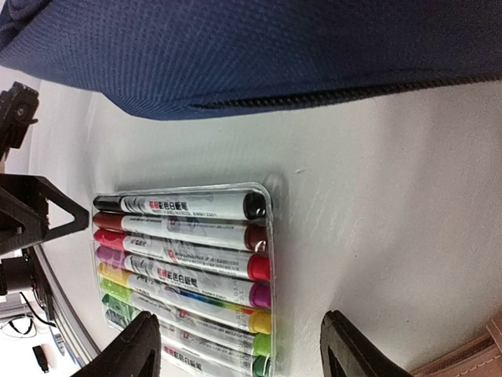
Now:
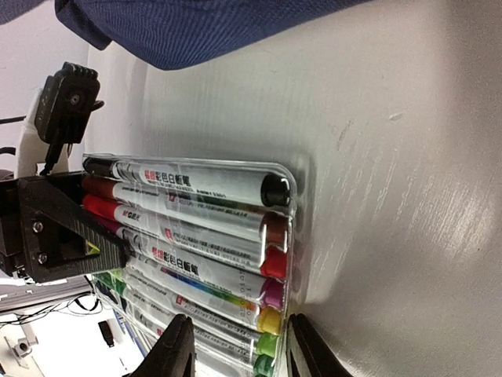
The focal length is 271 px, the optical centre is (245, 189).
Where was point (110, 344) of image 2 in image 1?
[45, 370]
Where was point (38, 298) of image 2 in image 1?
out of view
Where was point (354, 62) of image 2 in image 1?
[278, 134]
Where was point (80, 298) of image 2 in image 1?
[14, 321]
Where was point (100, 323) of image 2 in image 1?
[34, 348]
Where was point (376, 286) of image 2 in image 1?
[289, 286]
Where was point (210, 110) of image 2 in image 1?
[167, 153]
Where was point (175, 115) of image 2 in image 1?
[134, 153]
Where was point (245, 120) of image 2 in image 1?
[195, 165]
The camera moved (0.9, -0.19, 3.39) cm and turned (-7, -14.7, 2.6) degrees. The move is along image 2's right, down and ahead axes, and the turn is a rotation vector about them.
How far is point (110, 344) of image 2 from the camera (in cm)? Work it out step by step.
In image 1: (45, 370)
Lens distortion: too large to triangulate
Depth by eye ≈ 62.8 cm
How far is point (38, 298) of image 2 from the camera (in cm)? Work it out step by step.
In image 1: out of view, so can't triangulate
Depth by eye ≈ 53.8 cm
